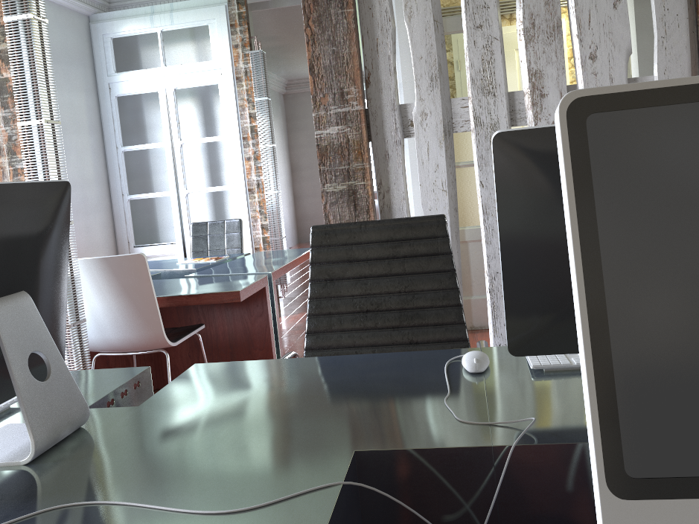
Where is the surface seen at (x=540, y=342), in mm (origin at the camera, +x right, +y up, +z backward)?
(347, -145, -1202)

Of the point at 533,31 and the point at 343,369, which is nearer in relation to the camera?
the point at 343,369

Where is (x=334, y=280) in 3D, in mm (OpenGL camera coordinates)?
(-45, -57, -2015)

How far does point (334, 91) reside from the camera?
7.33 feet

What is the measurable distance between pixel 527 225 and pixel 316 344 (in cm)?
99

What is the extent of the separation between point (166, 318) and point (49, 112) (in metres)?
1.67

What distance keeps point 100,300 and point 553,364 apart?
228 centimetres

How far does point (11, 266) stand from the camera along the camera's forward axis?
3.99 ft

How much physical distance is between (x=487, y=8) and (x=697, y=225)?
1.84 metres

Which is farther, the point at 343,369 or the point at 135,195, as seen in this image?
the point at 135,195

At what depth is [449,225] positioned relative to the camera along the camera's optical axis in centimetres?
228

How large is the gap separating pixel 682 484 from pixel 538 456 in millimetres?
520

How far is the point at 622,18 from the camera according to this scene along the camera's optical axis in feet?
6.85

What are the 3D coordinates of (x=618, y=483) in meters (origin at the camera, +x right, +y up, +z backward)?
(0.21, -0.17, -0.52)

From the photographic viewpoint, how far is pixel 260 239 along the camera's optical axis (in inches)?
225

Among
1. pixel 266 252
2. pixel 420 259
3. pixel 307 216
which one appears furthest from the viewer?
pixel 307 216

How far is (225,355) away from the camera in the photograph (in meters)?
3.84

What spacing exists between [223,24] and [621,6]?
161 inches

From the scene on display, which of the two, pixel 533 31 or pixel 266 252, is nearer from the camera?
pixel 533 31

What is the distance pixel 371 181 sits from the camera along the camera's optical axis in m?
2.29

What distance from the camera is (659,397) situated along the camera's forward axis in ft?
1.70

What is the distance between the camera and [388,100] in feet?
7.38

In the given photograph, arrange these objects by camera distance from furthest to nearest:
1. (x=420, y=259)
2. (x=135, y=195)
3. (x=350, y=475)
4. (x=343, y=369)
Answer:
(x=135, y=195) > (x=420, y=259) > (x=343, y=369) > (x=350, y=475)
